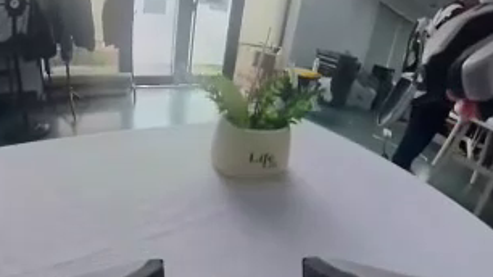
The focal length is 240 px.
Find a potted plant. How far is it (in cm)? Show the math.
Position in the image: (253, 131)
Edge pixels: (259, 80), (264, 174)
Apparent size = √((264 - 259)² + (174 - 80)²) = 94 px
Physical size ≈ 13.7 cm
Depth = focal length × physical size / apparent size = 240 × 13.7 / 94 = 35.0 cm
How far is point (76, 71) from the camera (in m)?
2.645
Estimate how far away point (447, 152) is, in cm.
235.8
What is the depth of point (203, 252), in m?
0.234
